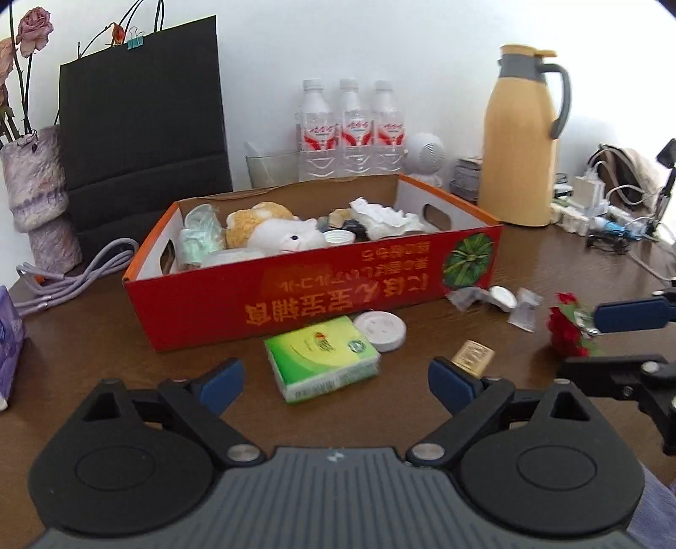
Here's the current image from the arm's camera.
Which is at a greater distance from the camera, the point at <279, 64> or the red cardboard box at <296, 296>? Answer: The point at <279, 64>
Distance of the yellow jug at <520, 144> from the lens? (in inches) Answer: Approximately 15.6 inches
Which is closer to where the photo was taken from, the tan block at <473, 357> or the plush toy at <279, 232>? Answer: The tan block
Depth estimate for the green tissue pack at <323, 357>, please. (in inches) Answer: Approximately 7.8 inches
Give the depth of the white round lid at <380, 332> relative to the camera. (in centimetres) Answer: Approximately 23.5 centimetres
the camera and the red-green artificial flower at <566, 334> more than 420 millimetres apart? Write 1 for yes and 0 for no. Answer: 0
